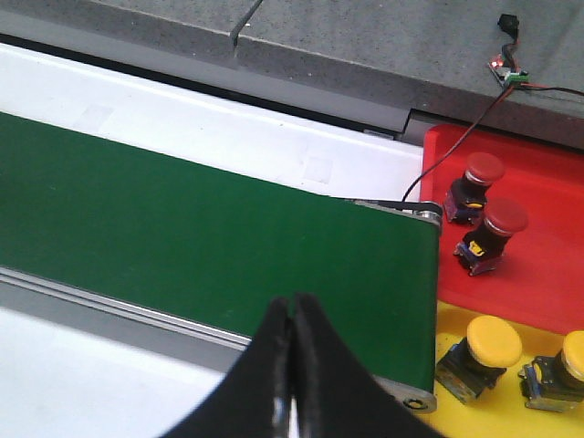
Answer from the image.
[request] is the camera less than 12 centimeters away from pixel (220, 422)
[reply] yes
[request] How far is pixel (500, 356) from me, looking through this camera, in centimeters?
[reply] about 30 centimeters
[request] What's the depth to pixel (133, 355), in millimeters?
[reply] about 360 millimeters
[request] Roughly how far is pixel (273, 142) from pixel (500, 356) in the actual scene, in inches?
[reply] about 13 inches
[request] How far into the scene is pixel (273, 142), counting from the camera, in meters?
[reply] about 0.54 meters
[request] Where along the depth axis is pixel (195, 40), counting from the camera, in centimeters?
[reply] about 53 centimeters
